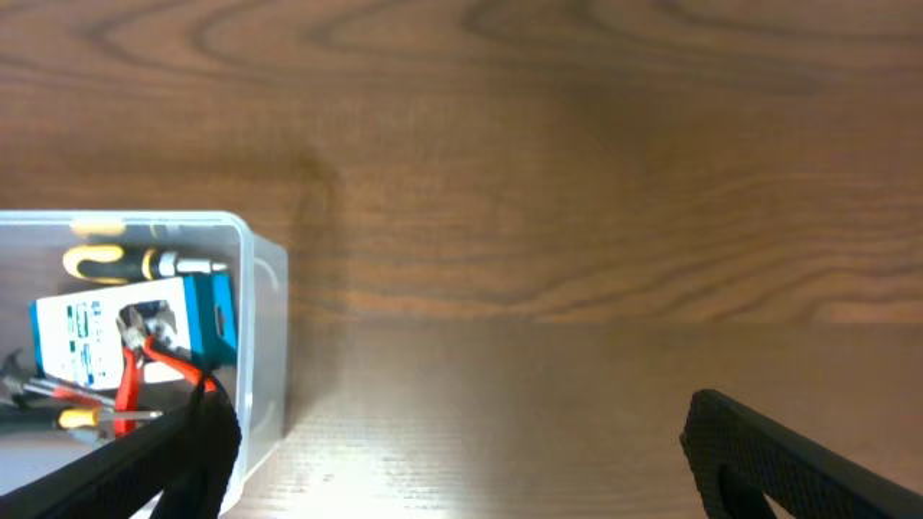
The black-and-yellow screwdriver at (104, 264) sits 0.36 meters from the camera.
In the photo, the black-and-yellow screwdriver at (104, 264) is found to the left of the gripper.
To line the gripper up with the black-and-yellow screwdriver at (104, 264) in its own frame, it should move 0.27 meters to the left and 0.08 meters down.
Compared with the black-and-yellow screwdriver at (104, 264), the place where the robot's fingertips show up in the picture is lower.
